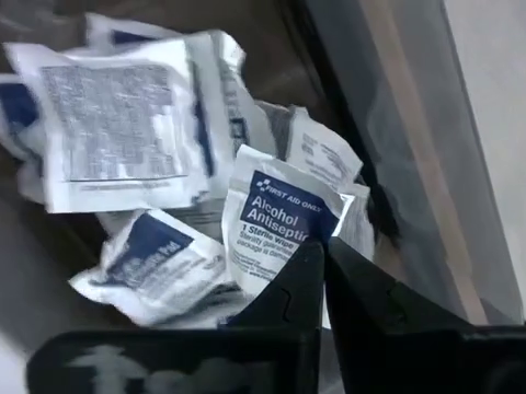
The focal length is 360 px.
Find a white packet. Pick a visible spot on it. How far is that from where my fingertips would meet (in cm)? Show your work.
Where the fingertips would meet: at (332, 257), depth ≈ 10.9 cm
White packet: at (160, 271), depth ≈ 12.3 cm
Forward = object depth − fingertip depth = 12.3 − 10.9 = 1.4 cm
Right of the fingertips ≈ -5.8 cm
Down from the fingertips ≈ 0.7 cm
Total distance = √(forward² + right² + down²) = √(1.4² + (-5.8)² + 0.7²) = 6.0 cm
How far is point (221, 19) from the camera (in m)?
0.142
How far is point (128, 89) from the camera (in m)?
0.097
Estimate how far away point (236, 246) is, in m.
0.124
